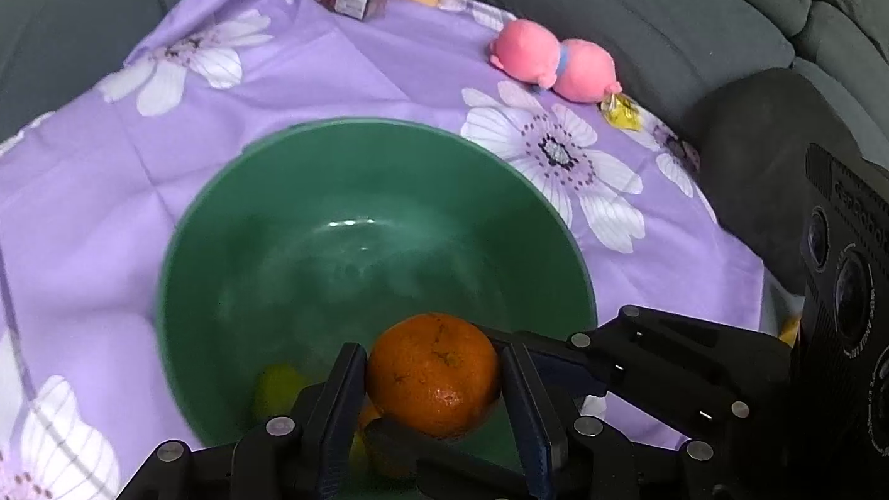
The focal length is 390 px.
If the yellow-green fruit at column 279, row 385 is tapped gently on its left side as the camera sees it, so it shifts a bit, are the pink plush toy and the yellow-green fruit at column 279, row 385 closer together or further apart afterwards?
closer together
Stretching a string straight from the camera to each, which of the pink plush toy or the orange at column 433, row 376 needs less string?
the orange
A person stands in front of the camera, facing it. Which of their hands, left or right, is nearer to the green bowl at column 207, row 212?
right
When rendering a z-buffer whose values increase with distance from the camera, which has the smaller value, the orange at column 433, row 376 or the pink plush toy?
the orange
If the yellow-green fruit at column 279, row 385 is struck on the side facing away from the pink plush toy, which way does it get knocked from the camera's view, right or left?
right
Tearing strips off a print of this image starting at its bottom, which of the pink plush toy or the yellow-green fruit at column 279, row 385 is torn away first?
the yellow-green fruit
